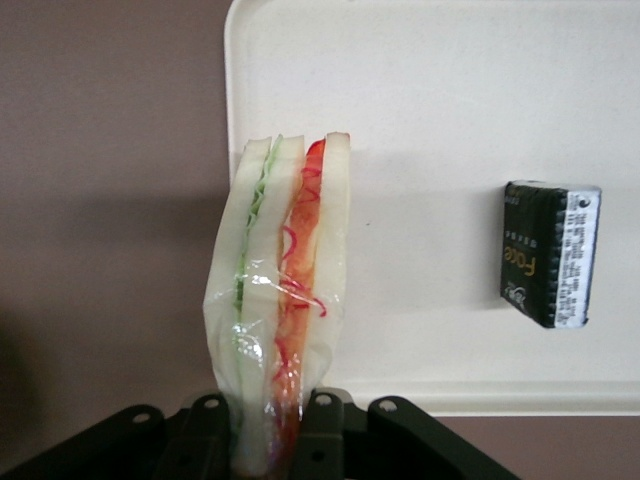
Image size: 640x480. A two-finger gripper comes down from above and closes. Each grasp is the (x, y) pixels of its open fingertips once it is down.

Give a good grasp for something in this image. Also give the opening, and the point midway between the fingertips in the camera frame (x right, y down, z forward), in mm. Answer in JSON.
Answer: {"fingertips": [[505, 316], [582, 176]], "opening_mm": 90, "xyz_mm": [127, 2, 223]}

